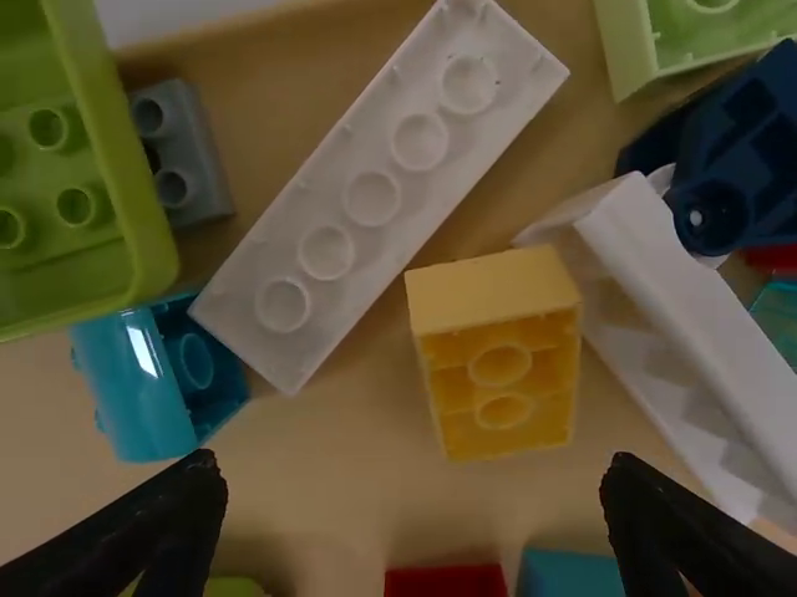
If the yellow block at (501, 384) were moved slightly leftward in the frame, would it get farther from the long white bar at (381, 193) in the image? Answer: no
Would it be a mistake to describe the yellow block at (501, 384) as being to the right of the white block at (685, 331) in this photo? Answer: yes
With y measured downward from the top of the image, whose center has the higher y number, the yellow block at (501, 384) or the long white bar at (381, 193)? Answer: the yellow block
In the picture, if the white block at (685, 331) slid a little to the left, would the sideways gap between the white block at (685, 331) and the long white bar at (381, 193) widen? Answer: no
